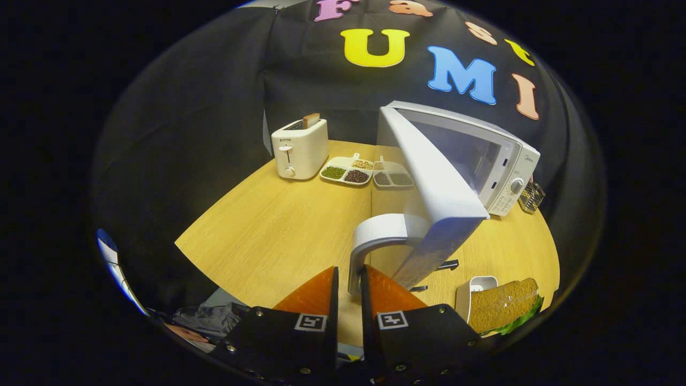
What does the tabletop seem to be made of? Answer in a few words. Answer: Light-coloured wood
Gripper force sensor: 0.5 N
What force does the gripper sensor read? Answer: The gripper force sensor reads 0.5 N.
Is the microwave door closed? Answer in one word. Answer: No
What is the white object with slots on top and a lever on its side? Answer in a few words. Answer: A toaster
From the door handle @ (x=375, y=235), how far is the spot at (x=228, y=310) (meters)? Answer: 0.619
